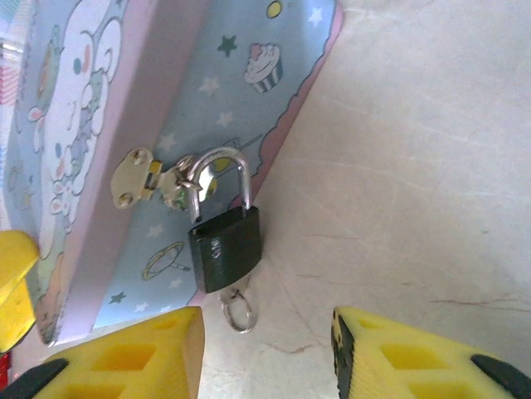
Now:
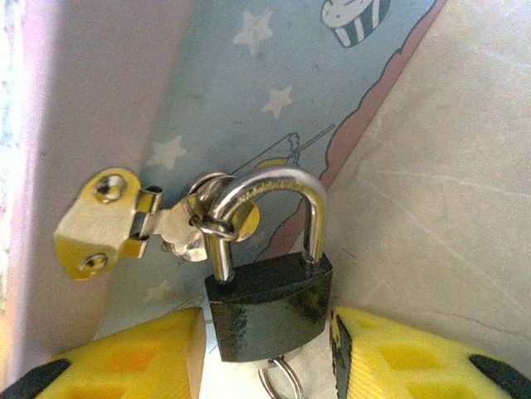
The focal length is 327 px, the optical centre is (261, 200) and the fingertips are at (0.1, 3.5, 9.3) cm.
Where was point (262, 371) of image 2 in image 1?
[227, 308]
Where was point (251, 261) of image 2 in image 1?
[214, 216]
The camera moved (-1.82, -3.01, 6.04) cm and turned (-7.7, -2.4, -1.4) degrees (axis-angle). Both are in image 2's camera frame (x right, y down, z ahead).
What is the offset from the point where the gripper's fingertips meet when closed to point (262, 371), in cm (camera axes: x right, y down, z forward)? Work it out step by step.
Same point in image 1: (227, 308)
Lens distortion: small
Without the rotation = (227, 308) rotated by (7.7, 2.4, 1.4) degrees = (240, 260)
Shift in y = 260 - 371 = -111 px
Pixels from centre = 260 - 200 = 60 px
Depth = (focal length * move down - pixels from centre * move ahead) / shift = (327 * (-3.01) - 60 * 6.04) / (-111) = (-984.27 - 362.4) / (-111) = -1346.67 / (-111) = 12.1 cm
Right of the camera = (x - centre x) * depth / focal length = (262 - 261) * 12.1 / 327 = 0.0 cm
Down from the camera = (y - centre y) * depth / focal length = (371 - 200) * 12.1 / 327 = 6.3 cm
Offset = (right, down, depth) - fingertips = (0.0, 6.3, 12.1) - (0.1, 3.5, 9.3) = (-0.1, 2.8, 2.8) cm
Between the fingers? no
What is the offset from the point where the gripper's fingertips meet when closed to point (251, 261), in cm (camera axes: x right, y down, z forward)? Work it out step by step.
Same point in image 1: (214, 216)
Lens distortion: small
Without the rotation = (214, 216) rotated by (7.7, 2.4, 1.4) degrees = (228, 171)
Shift in y = 171 - 261 = -90 px
Pixels from centre = 171 - 200 = -29 px
Depth = (focal length * move down - pixels from centre * move ahead) / shift = (327 * (-3.01) - (-29) * 6.04) / (-90) = (-984.27 - (-175.16)) / (-90) = -809.11 / (-90) = 9.0 cm
Right of the camera = (x - centre x) * depth / focal length = (251 - 261) * 9.0 / 327 = -0.3 cm
Down from the camera = (y - centre y) * depth / focal length = (261 - 200) * 9.0 / 327 = 1.7 cm
Offset = (right, down, depth) - fingertips = (-0.3, 1.7, 9.0) - (0.1, 3.5, 9.3) = (-0.4, -1.8, -0.3) cm
Between the fingers? maybe
